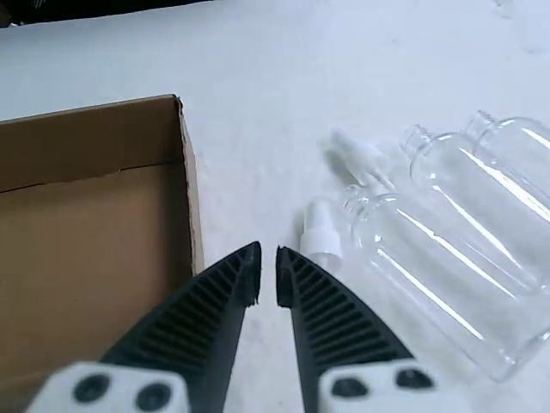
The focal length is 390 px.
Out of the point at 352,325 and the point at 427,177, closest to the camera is the point at 352,325.
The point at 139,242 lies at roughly 25.0 cm from the camera.
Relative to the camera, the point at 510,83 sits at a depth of 32.9 cm.
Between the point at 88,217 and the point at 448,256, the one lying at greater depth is the point at 88,217.
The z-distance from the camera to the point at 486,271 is 22.1 cm.
